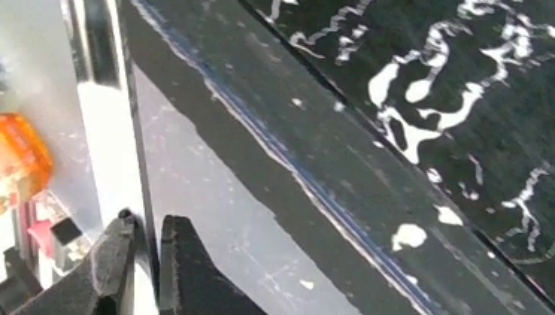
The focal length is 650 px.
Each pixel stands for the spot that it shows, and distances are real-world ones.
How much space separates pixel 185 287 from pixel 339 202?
0.917ft

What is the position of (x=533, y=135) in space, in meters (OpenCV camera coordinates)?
(0.096, -0.009, 0.262)

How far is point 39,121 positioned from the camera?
688mm

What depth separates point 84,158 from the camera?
0.644 meters

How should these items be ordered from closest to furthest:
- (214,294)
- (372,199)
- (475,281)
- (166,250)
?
(214,294) < (166,250) < (475,281) < (372,199)

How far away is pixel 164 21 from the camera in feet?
1.347

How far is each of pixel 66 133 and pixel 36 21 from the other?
0.128 m

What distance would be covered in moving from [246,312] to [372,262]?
0.294 m

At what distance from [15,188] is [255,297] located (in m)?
0.341

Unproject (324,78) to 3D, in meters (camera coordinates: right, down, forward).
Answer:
(0.022, -0.040, 0.333)

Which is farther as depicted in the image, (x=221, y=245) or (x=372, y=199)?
(x=221, y=245)

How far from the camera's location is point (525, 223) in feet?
0.940

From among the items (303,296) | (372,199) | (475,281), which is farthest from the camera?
(303,296)

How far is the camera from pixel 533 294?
0.305 metres

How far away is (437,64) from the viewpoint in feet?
0.910

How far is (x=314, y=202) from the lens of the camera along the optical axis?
38.4cm

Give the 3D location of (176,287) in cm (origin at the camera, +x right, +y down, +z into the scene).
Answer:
(-1.6, 2.0, 9.8)

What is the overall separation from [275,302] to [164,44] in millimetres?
204

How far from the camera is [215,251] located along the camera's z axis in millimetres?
513

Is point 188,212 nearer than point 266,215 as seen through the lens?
No

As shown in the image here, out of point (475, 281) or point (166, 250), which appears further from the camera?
point (475, 281)

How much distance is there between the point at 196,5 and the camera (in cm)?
37.9
